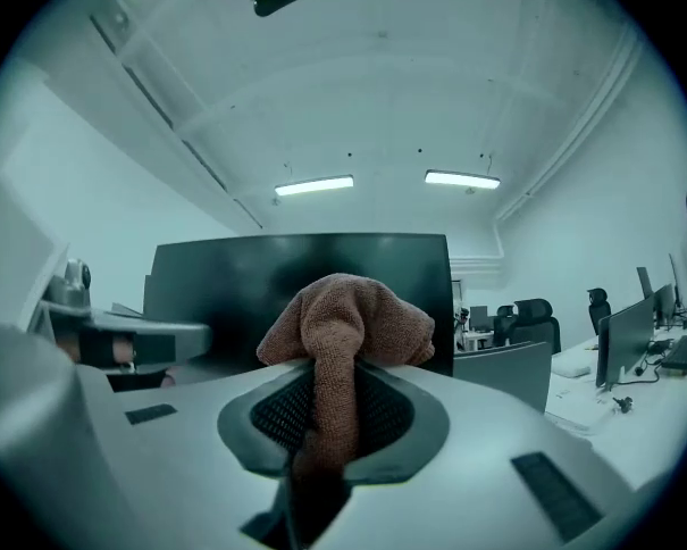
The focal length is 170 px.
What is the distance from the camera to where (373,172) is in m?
2.494

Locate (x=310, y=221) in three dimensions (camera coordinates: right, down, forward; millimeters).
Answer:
(-737, -1214, 3705)

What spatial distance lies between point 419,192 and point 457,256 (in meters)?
1.350

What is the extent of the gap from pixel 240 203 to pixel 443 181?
12.421 feet

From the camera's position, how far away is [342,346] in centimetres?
9.1

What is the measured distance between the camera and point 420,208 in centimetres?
320.9

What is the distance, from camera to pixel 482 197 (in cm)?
263.6

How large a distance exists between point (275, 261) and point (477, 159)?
11.255 ft

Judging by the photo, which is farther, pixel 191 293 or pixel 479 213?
pixel 479 213

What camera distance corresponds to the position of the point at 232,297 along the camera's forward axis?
259 mm

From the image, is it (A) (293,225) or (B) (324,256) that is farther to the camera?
(A) (293,225)

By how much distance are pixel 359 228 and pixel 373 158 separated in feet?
4.612

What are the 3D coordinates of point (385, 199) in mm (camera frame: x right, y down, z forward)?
(815, -1449, 3095)

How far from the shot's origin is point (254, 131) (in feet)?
6.066

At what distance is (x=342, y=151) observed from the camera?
226.4 cm

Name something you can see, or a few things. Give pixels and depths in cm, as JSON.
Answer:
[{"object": "cloth", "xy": [345, 319], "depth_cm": 9.8}]

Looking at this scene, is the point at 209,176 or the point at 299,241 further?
the point at 209,176

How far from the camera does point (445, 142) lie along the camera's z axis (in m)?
1.927
